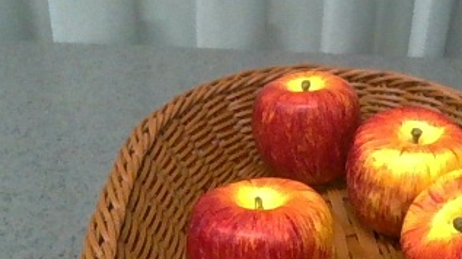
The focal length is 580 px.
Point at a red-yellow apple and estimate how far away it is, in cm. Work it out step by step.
Position in the image: (404, 147)
Opposite edges: (353, 207), (443, 115)
Size in pixels = sqrt((443 - 353)**2 + (207 - 115)**2) = 129 px
True size ~ 7.3 cm
Distance = focal length * true size / size in pixels = 580 * 7.3 / 129 = 32.8 cm
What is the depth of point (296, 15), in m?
0.675
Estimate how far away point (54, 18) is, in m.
0.654
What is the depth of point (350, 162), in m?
0.332
